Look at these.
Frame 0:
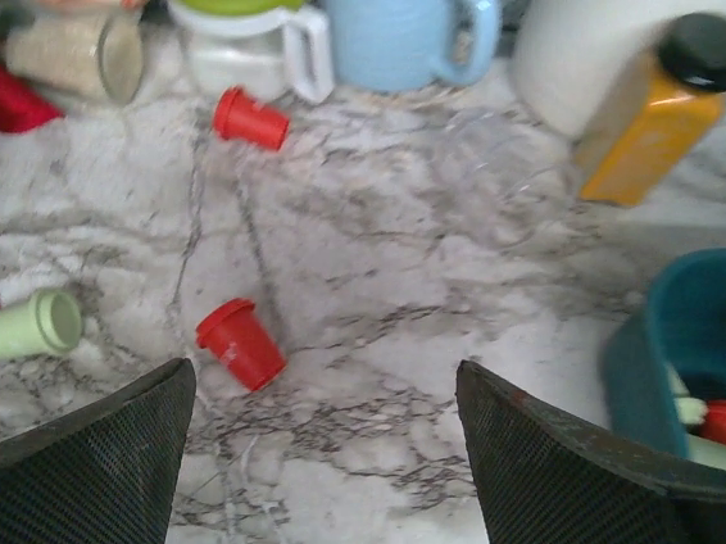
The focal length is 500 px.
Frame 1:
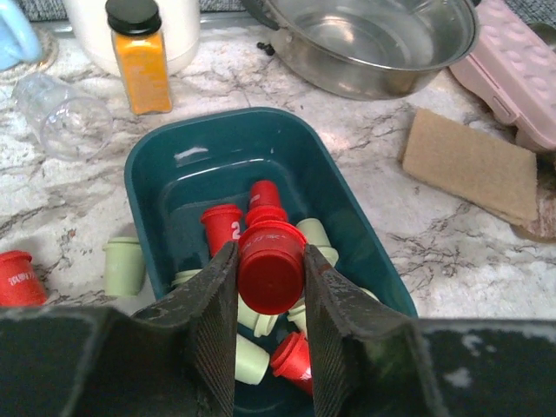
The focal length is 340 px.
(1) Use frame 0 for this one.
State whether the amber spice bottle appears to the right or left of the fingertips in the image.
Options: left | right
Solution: right
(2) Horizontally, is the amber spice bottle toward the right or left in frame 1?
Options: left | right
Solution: left
